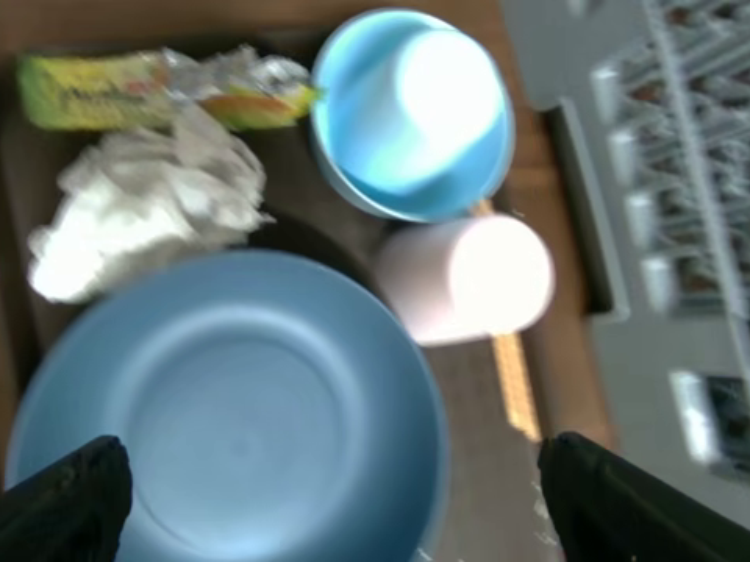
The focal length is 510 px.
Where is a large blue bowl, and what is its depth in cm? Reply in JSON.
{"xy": [230, 422], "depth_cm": 28.1}
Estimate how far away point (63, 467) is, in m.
0.080
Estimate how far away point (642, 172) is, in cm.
29.7
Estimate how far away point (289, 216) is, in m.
0.301
